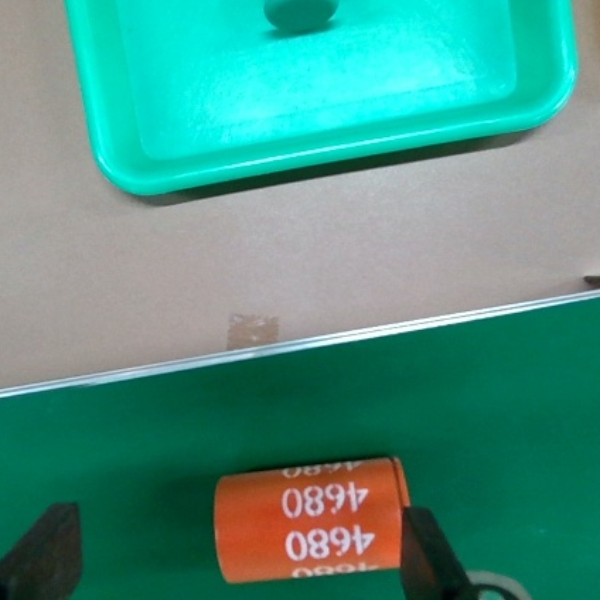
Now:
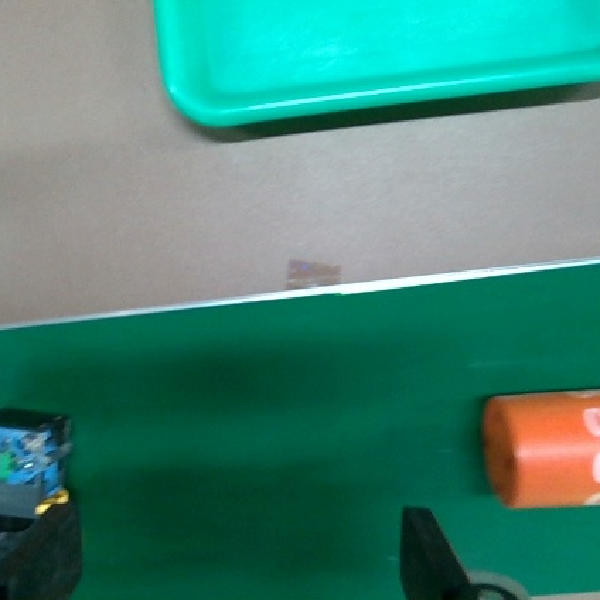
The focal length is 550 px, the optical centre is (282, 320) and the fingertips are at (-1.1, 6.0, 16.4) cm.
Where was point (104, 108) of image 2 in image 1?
[42, 180]
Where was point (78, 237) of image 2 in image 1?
[25, 303]
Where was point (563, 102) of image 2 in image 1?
[480, 150]
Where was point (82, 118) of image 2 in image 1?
[23, 190]
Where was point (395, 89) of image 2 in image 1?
[316, 151]
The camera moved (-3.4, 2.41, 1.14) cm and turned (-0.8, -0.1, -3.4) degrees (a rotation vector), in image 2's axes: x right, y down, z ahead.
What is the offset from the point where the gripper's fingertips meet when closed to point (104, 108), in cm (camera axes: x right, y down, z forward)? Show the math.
Match in image 1: (42, 180)
Lens distortion: small
With the camera's turn undone = (42, 180) rotated by (0.8, 0.1, 3.4) degrees = (51, 158)
Disparity in x = 51 - 104 = -53 px
Pixels from centre = 51 - 282 = -231 px
Depth = (focal length * move right - pixels from centre * move ahead) / disparity = (550 * (-3.4) - (-231) * 1.14) / (-53) = (-1870 - (-263.34)) / (-53) = -1606.66 / (-53) = 30.3 cm
Right of the camera: about -10.0 cm
Down from the camera: about -11.9 cm
From the fingertips = (right, down, depth) - fingertips = (-10.0, -11.9, 30.3) - (-1.1, 6.0, 16.4) = (-8.9, -17.9, 13.9) cm
Would the fingertips close on that exact spot? no
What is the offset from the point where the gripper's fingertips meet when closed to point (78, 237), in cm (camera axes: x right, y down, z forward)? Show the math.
Match in image 1: (25, 303)
Lens distortion: small
With the camera's turn undone = (25, 303) rotated by (0.8, 0.1, 3.4) degrees = (28, 280)
Disparity in x = 28 - 78 = -50 px
Pixels from centre = 28 - 282 = -254 px
Depth = (focal length * move right - pixels from centre * move ahead) / disparity = (550 * (-3.4) - (-254) * 1.14) / (-50) = (-1870 - (-289.56)) / (-50) = -1580.44 / (-50) = 31.6 cm
Right of the camera = (x - centre x) * depth / focal length = (78 - 282) * 31.6 / 550 = -11.7 cm
Down from the camera = (y - centre y) * depth / focal length = (237 - 320) * 31.6 / 550 = -4.8 cm
From the fingertips = (right, down, depth) - fingertips = (-11.7, -4.8, 31.6) - (-1.1, 6.0, 16.4) = (-10.6, -10.8, 15.2) cm
Would the fingertips close on that exact spot? no
